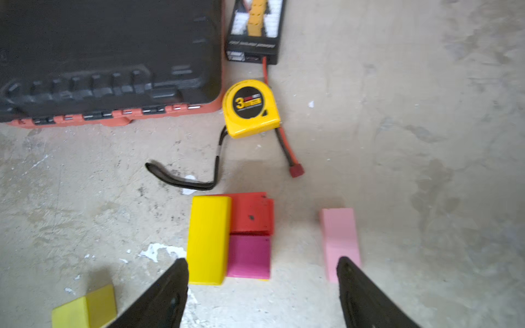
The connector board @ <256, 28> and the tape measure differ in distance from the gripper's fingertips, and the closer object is the tape measure.
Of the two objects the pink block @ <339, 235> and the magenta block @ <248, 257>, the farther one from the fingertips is the pink block.
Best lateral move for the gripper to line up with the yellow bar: left.
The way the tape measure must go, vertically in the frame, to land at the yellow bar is down.
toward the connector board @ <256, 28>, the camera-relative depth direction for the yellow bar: farther
